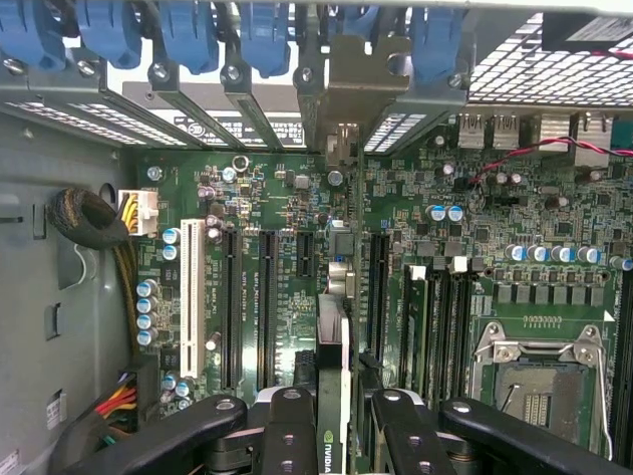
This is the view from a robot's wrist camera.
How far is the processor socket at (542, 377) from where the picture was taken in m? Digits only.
0.224
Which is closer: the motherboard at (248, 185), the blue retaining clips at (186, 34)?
blue retaining clips
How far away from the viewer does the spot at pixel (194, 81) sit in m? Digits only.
0.111
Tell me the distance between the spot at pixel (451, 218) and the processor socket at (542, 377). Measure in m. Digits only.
0.107
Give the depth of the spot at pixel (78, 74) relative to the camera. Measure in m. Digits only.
0.109
